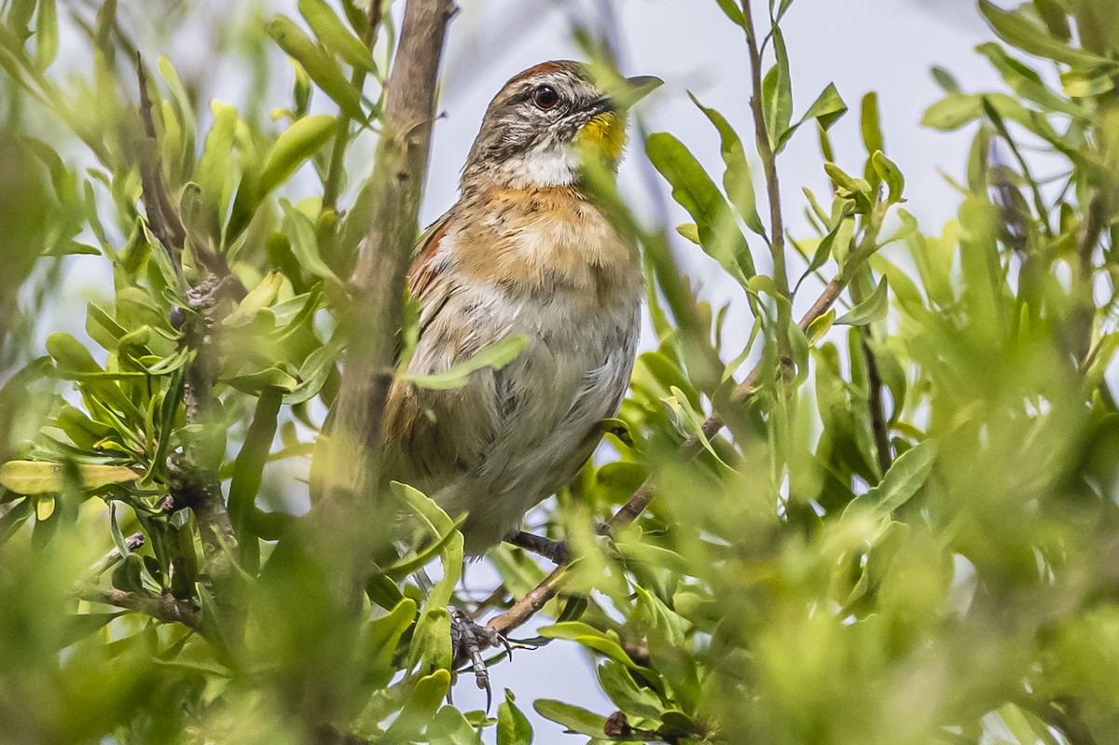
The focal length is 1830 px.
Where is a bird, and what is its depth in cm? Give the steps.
Pixel: (528, 296)
Endpoints: (464, 550), (578, 63)
Apparent size = √((578 - 464)² + (550 - 63)²) = 500 px
True size ≈ 9.5 cm
Distance from the camera = focal length · true size / apparent size = 1830 · 9.5 / 500 = 34.8 cm
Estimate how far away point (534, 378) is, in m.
0.340
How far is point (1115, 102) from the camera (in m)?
0.252
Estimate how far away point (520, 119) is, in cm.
40.7
